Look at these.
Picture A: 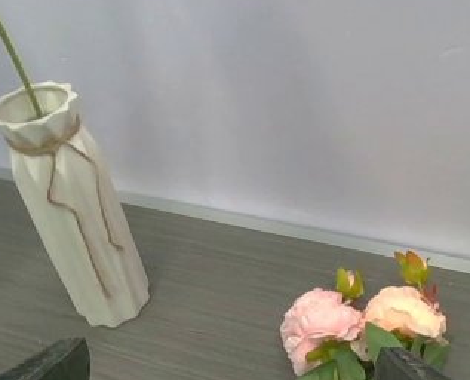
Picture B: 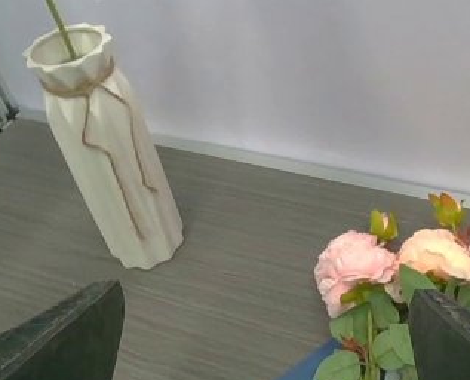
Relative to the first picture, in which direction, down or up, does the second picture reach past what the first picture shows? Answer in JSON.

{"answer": "down"}

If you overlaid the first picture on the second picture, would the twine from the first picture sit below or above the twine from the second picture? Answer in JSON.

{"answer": "below"}

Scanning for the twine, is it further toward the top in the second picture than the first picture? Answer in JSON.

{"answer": "yes"}

